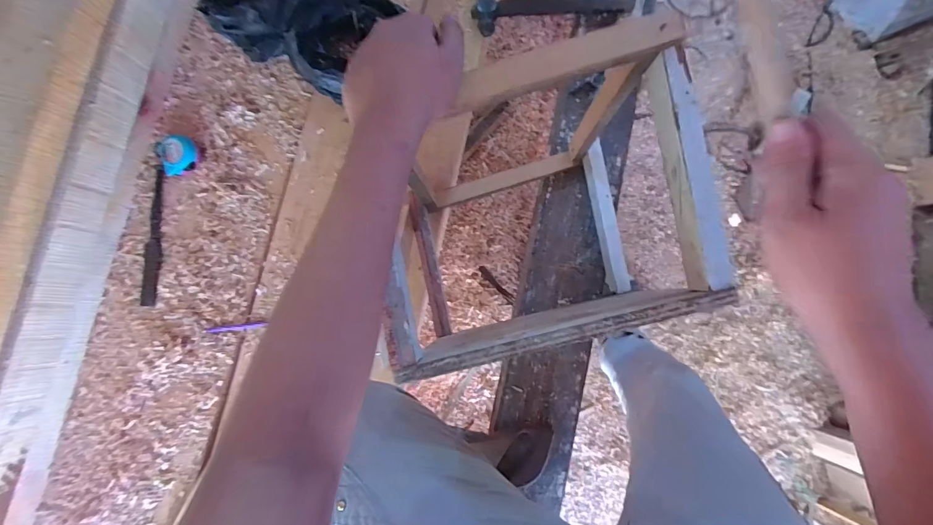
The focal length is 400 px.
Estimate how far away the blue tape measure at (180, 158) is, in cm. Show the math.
Opposite edges: (157, 154), (199, 154)
Real size ~ 7.1 cm
Apparent size = 199 - 157 = 42 px
Depth = focal length * real size / apparent size = 400 * 7.1 / 42 = 67.6 cm
